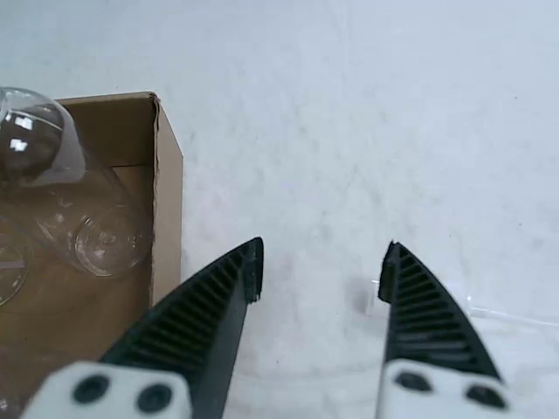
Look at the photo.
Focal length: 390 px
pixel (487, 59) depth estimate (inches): 10.6
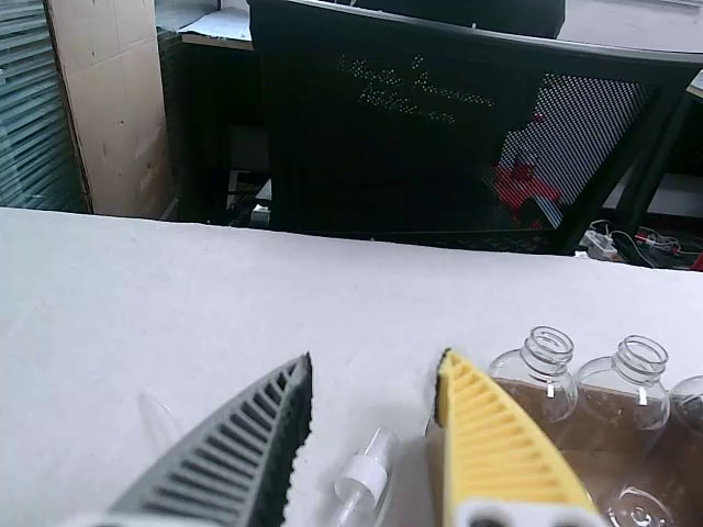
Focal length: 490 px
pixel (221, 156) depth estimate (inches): 70.7
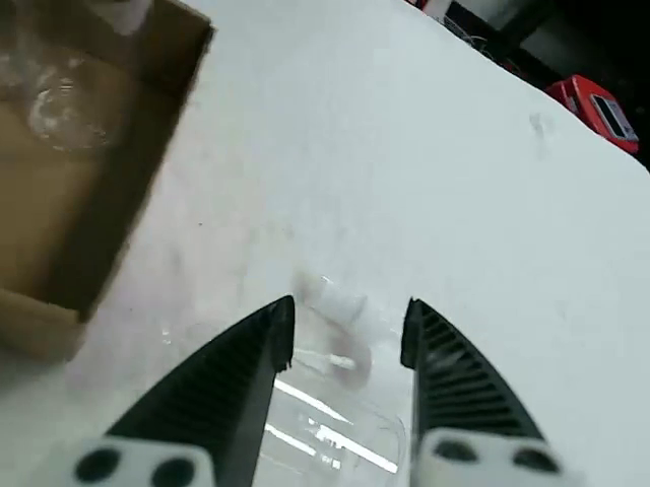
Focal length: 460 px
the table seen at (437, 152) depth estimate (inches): 14.1
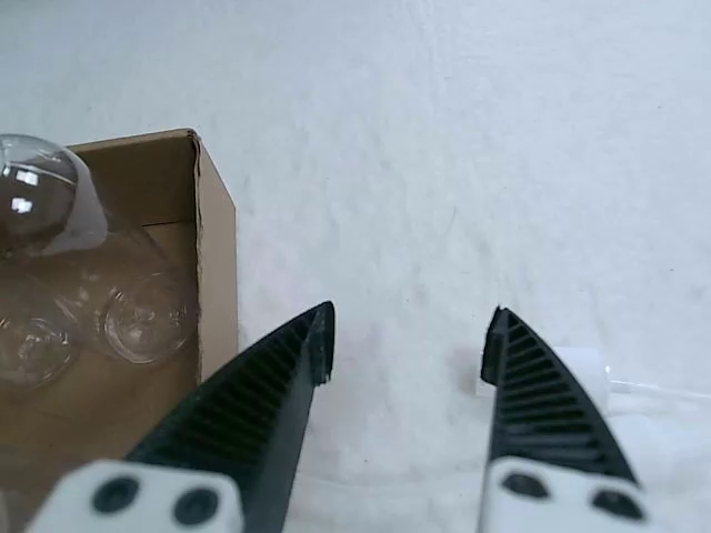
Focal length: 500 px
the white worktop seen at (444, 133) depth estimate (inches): 9.8
